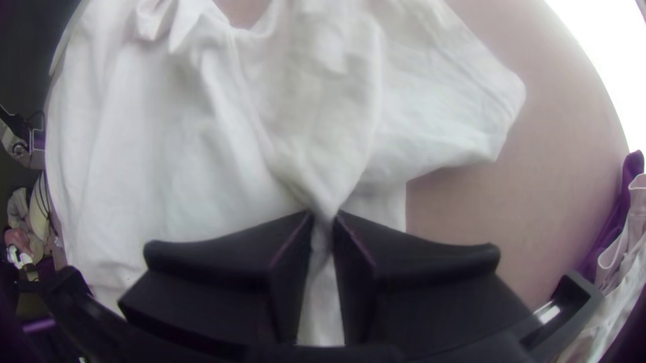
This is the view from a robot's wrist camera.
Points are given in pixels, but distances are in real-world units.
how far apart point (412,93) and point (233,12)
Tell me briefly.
Going straight from point (412,93) to point (233,12) covers 13.6 centimetres.
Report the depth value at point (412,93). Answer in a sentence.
In this image, the depth of point (412,93) is roughly 11.4 centimetres.
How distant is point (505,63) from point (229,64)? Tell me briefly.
From point (229,64) to point (505,63) it is 17.7 centimetres.
